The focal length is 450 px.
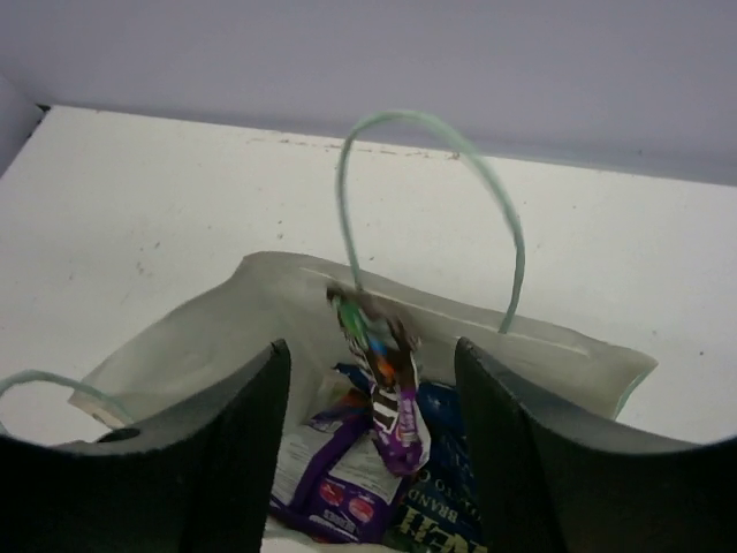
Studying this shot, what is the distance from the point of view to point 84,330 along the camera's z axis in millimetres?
537

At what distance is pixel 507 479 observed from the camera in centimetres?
9.7

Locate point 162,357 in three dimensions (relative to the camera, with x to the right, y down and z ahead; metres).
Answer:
(-0.111, 0.038, 0.233)

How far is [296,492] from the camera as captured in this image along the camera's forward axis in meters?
0.327

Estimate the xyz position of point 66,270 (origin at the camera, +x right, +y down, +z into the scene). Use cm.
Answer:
(-40.2, -1.7, 57.9)

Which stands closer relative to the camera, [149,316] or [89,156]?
[149,316]

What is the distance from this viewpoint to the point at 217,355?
0.852 ft

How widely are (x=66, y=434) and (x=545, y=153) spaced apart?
63.7 centimetres

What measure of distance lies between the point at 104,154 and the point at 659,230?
74.4 cm

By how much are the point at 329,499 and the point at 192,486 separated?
0.908 feet

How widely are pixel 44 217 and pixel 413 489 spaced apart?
24.33 inches

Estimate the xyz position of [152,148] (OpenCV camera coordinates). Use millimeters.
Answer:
(-327, -197, 653)

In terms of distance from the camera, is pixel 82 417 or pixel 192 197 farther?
pixel 192 197

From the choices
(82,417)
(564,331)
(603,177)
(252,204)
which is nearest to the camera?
(564,331)

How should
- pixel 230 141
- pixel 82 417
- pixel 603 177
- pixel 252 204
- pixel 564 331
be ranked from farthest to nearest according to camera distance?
pixel 230 141 → pixel 252 204 → pixel 603 177 → pixel 82 417 → pixel 564 331

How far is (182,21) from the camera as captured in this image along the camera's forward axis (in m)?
0.522

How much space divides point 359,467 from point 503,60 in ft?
1.375

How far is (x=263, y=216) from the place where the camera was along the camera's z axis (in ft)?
1.880

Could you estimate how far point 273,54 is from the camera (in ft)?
1.754

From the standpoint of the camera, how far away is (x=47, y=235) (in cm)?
60.8

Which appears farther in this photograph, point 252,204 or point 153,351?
point 252,204

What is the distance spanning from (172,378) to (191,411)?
0.565 feet

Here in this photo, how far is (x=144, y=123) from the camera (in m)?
0.678
